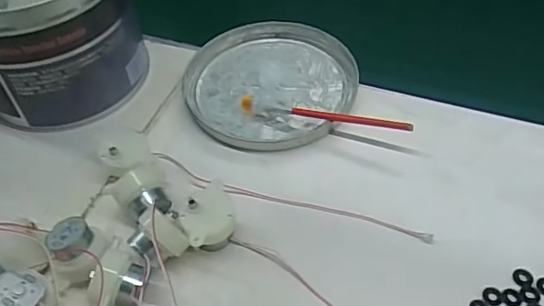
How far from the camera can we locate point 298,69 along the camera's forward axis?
41.6 centimetres

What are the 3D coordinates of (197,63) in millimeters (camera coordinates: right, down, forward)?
(-60, -71, 417)

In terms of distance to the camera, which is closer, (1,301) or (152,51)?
(1,301)

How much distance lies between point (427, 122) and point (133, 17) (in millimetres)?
228

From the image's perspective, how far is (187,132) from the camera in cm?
37.6

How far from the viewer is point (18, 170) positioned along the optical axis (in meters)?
0.367

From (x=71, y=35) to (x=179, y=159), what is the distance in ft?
0.351

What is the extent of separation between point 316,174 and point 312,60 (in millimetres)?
123

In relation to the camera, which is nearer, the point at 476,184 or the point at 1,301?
the point at 1,301

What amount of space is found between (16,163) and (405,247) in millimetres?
273

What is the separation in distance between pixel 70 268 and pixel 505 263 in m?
0.246

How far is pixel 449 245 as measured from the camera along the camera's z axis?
1.001 feet

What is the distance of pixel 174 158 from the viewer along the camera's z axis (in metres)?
0.359

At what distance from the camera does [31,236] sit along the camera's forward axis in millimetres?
298

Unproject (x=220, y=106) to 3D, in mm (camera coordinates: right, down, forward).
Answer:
(-39, -35, 393)

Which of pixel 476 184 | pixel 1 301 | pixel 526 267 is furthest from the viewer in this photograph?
pixel 476 184

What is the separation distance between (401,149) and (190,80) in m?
0.170

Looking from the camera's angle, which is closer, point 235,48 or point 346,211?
point 346,211

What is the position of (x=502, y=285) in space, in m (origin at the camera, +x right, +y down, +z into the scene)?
(0.128, 0.073, 0.289)

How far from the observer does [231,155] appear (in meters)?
0.359

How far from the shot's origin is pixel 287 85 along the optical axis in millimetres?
404

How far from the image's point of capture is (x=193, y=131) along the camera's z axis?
1.238ft

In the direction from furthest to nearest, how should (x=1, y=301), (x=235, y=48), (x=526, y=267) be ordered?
(x=235, y=48), (x=526, y=267), (x=1, y=301)
